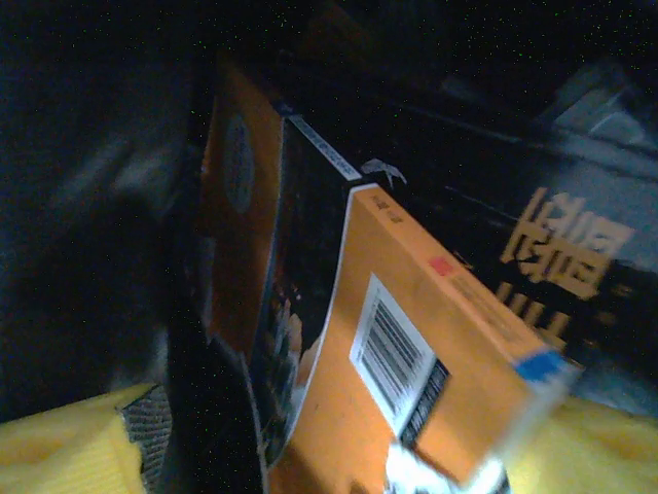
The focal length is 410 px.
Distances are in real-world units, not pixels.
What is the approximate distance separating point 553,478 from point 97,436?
0.08 m

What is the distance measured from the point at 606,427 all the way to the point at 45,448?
9.9 cm

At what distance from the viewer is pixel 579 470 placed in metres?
0.06

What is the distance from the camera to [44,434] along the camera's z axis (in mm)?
71

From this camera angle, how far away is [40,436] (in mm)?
71

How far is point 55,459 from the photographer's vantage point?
0.200 ft

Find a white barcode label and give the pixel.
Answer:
[396, 360]

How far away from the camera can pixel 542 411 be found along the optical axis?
2.72 inches

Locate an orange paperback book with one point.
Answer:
[410,328]

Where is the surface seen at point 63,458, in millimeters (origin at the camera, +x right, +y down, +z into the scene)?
(-41, 32, 61)

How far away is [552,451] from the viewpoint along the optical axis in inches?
2.69

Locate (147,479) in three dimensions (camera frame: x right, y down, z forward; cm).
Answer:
(-3.8, 4.8, 8.5)

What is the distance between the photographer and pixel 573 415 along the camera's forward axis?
72mm

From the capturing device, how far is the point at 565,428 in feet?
0.23
